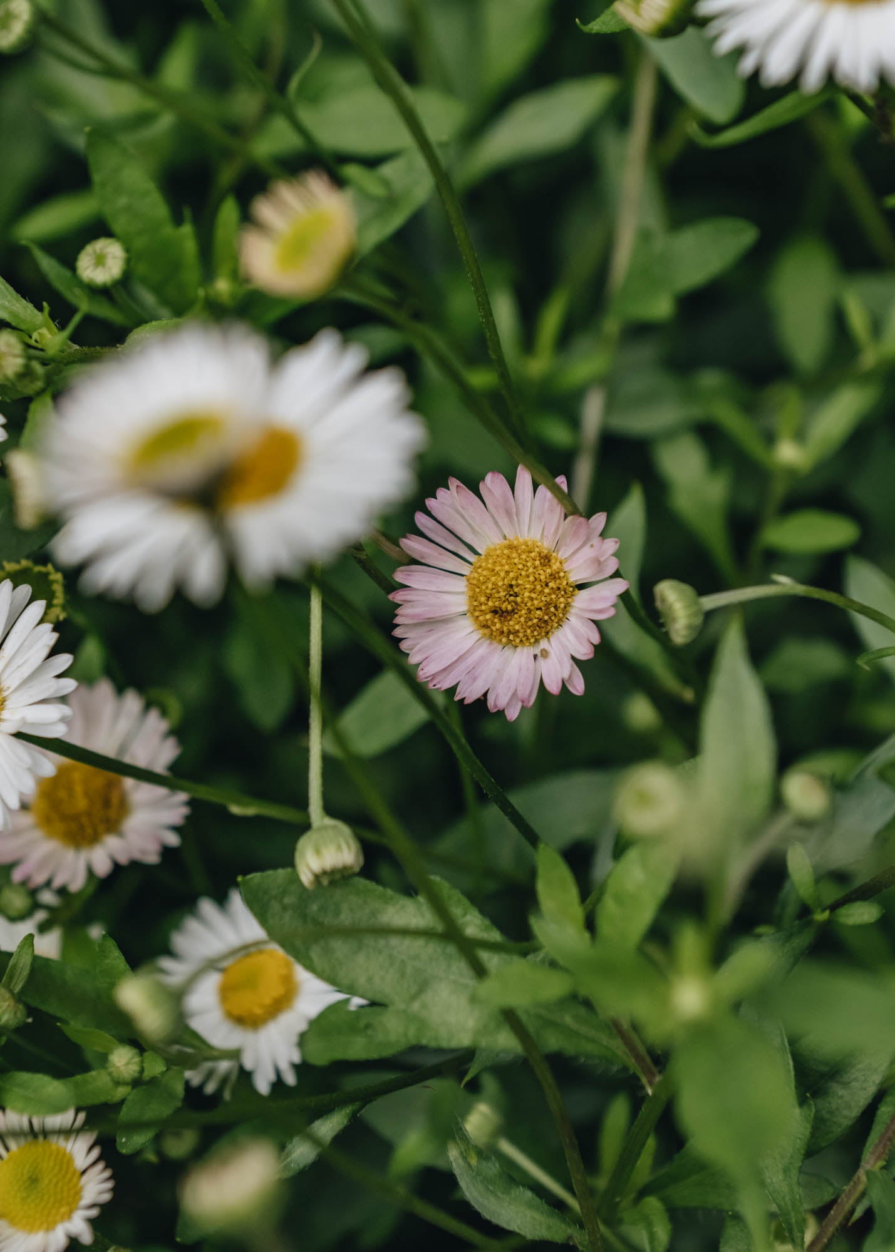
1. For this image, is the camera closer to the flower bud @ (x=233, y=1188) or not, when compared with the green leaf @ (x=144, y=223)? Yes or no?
Yes.
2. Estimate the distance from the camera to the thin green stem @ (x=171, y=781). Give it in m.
About 0.139 metres.
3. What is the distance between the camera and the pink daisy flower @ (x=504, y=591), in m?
About 0.154 metres.
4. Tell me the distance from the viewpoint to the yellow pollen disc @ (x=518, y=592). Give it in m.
About 0.154 metres.
